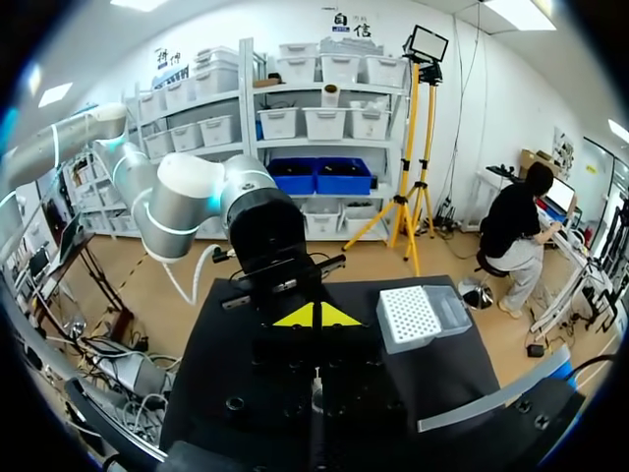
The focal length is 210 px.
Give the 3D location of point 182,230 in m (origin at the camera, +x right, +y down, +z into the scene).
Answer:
(-0.201, 0.001, 0.259)

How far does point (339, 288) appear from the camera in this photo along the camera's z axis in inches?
20.22

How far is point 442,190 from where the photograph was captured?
207.6 centimetres

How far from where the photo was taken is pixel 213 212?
30.9 centimetres

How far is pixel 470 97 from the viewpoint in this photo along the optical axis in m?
1.467

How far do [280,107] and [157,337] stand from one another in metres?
2.106

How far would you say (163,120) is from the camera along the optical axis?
1.580 metres

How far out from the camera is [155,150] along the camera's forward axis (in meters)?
1.378

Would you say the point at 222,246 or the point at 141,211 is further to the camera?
the point at 222,246

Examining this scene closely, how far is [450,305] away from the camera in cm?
39.9

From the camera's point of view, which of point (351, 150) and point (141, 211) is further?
point (351, 150)

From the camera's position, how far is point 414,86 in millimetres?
1025

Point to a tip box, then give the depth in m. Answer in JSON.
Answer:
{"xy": [423, 315], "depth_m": 0.354}

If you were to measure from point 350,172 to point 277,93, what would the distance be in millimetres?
970

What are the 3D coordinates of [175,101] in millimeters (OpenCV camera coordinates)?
(-1200, -1070, 1175)

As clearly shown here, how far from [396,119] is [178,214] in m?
1.910

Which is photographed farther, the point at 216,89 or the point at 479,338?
the point at 216,89

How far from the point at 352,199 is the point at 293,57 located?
54.46 inches
